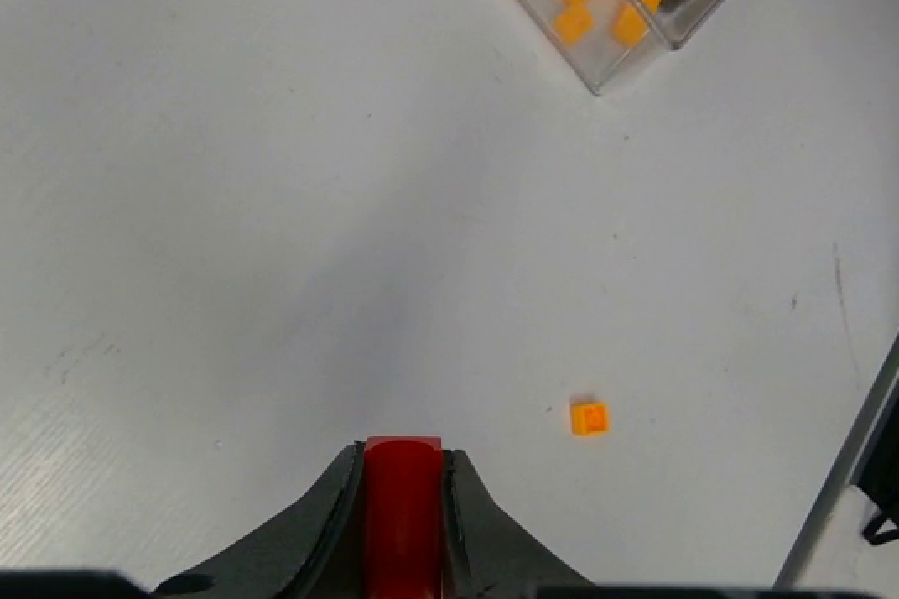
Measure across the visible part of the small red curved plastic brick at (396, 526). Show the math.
Real span ≈ 1.2 cm
Endpoints: (363, 526), (443, 526)
Span in the image = 443 - 363 = 80 px
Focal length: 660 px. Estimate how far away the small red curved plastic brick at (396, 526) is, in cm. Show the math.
Depth = focal length · real span / span in the image = 660 · 1.2 / 80 = 9.9 cm
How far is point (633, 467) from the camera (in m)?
0.367
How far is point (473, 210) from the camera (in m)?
0.335
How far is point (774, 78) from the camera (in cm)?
41.7
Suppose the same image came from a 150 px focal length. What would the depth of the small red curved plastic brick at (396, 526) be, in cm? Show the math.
Depth = focal length · real span / span in the image = 150 · 1.2 / 80 = 2.2 cm
